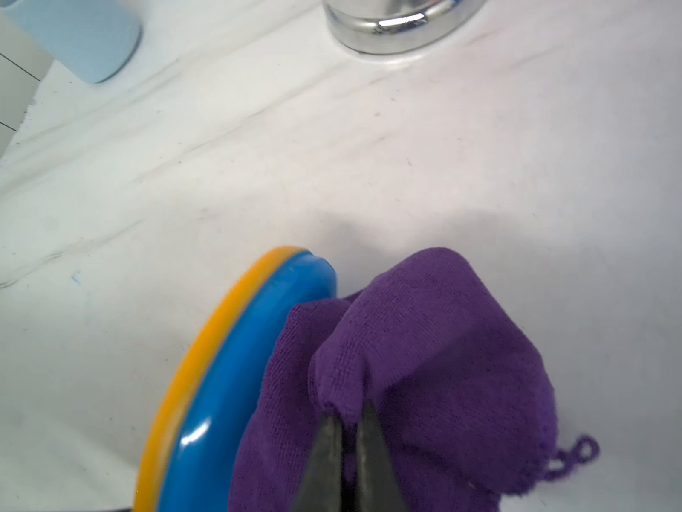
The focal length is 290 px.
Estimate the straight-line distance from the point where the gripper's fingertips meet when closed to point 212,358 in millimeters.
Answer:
65

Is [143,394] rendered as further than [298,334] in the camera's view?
Yes

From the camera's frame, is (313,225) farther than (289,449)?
Yes

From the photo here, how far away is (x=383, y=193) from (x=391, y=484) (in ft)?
0.551

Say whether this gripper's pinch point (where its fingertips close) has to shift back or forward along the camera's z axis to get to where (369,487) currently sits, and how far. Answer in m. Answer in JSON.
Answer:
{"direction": "back", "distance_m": 0.033}

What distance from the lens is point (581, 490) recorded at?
13.0cm

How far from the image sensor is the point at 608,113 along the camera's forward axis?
172 millimetres

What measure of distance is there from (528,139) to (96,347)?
0.362 m

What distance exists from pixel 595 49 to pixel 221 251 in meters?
0.299

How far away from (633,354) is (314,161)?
0.736 feet

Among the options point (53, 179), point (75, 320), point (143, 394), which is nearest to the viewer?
point (143, 394)

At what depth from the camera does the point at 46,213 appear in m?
0.323

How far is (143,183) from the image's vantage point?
288 millimetres

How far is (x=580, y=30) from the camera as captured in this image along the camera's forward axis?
193 millimetres

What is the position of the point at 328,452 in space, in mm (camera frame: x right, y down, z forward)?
(-3, 46, 72)

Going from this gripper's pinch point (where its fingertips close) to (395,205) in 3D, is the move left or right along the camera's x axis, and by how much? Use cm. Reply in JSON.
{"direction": "right", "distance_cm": 3.5}

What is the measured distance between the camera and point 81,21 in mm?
323

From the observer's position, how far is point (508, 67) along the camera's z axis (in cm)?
20.2

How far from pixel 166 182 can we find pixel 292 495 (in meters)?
0.276

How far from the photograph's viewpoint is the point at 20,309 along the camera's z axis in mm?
290

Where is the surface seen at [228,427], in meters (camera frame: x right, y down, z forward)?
(-0.047, 0.067, 0.122)

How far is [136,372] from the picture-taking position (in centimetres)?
22.8

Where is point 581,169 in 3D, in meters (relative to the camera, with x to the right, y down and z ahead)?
(0.146, -0.049, 0.168)

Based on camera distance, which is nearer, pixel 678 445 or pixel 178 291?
pixel 678 445

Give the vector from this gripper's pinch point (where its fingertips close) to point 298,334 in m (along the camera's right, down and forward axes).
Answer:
(-0.022, -0.020, 0.025)

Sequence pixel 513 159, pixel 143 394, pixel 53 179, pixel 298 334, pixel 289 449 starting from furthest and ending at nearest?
pixel 53 179, pixel 143 394, pixel 513 159, pixel 298 334, pixel 289 449

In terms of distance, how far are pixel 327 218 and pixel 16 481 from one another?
1.019 feet
